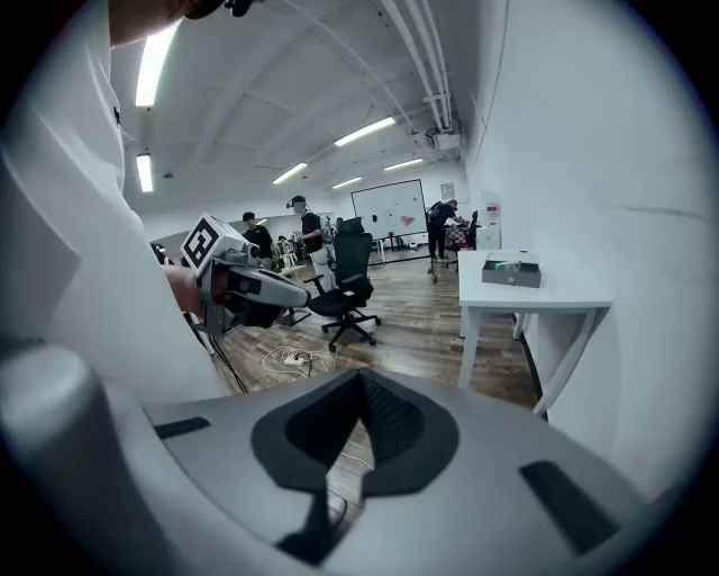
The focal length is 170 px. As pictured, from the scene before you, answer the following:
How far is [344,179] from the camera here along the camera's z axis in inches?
214.25

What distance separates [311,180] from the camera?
4.885 m

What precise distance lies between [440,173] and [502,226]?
4348 mm

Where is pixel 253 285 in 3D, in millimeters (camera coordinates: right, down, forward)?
(-132, -1, 189)

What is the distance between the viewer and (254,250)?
0.238 metres

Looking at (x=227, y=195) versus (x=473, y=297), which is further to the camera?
(x=227, y=195)

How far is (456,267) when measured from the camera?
310.5cm

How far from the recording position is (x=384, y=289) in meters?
2.825

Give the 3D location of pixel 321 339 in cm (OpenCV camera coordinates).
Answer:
(-42.8, 58.8, 180.2)

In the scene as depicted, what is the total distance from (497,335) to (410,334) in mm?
807

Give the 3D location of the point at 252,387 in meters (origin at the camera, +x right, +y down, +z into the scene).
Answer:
(-0.961, 0.900, 1.222)

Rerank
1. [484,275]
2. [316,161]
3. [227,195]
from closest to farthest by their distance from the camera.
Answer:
[484,275], [227,195], [316,161]

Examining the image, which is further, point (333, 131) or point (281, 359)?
point (333, 131)

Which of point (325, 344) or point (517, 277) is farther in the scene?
point (325, 344)

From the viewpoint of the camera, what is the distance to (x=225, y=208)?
3.211 meters

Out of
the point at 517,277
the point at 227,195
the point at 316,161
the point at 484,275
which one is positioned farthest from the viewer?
the point at 316,161

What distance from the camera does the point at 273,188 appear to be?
4052 mm

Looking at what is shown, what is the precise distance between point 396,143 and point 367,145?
0.818 meters

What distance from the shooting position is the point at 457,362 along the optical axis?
3.702 ft

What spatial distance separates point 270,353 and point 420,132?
4819mm

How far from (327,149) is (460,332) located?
4.928 m

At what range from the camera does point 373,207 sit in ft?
8.945

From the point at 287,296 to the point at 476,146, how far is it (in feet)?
12.131
